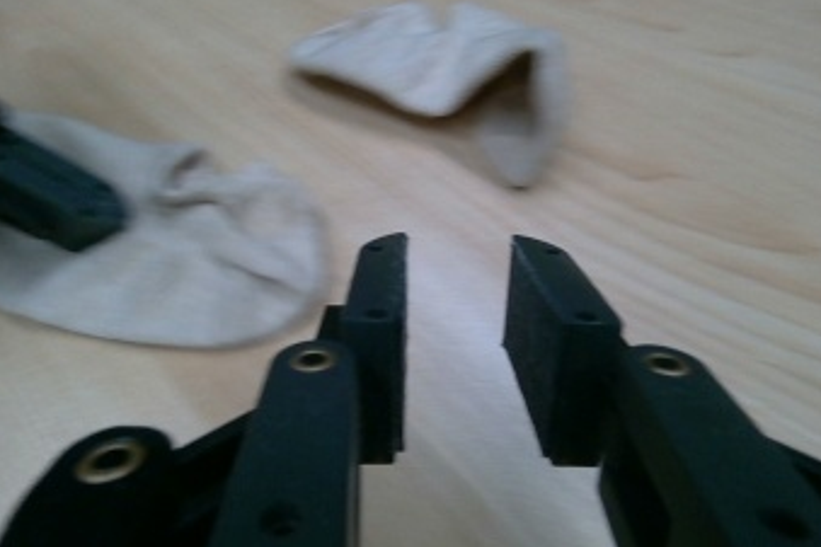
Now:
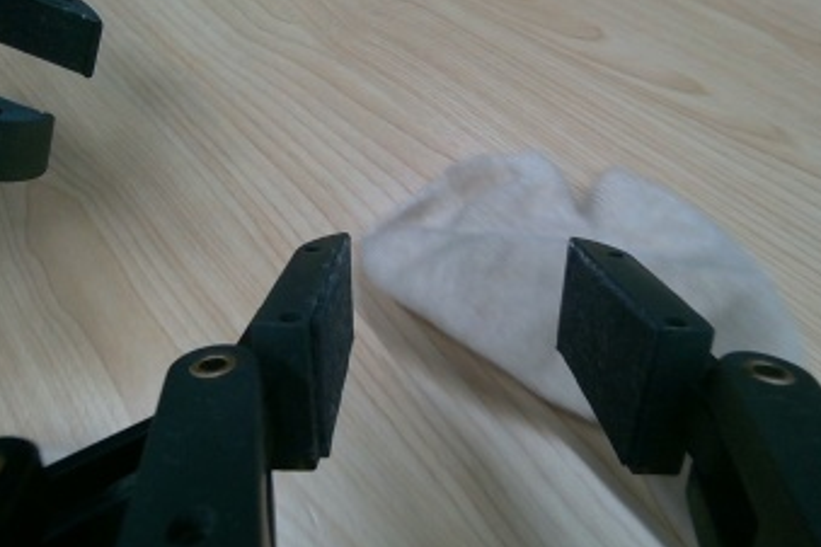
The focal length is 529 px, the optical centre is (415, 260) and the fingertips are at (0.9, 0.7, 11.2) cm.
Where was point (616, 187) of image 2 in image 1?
[463, 8]
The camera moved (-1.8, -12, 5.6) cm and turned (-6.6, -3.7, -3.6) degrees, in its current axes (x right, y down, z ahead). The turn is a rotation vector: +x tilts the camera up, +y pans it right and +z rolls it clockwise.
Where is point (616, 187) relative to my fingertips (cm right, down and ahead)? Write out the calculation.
In image 1: (463, 8)
Lens distortion: small
With the camera's turn undone = (463, 8) rotated by (6.6, 3.7, 3.6) degrees = (521, -69)
Parallax in y = -69 - 187 = -256 px
Pixels from centre = -69 - 260 = -329 px
Depth = (focal length * move down - pixels from centre * move ahead) / parallax = (529 * (-12) - (-329) * 5.6) / (-256) = (-6348 - (-1842.4)) / (-256) = -4505.6 / (-256) = 17.6 cm
Right of the camera = (x - centre x) * depth / focal length = (616 - 415) * 17.6 / 529 = 6.7 cm
Down from the camera = (y - centre y) * depth / focal length = (187 - 260) * 17.6 / 529 = -2.4 cm
Offset = (right, down, depth) - fingertips = (6.7, -2.4, 17.6) - (0.9, 0.7, 11.2) = (5.8, -3.1, 6.4) cm
Between the fingers? no
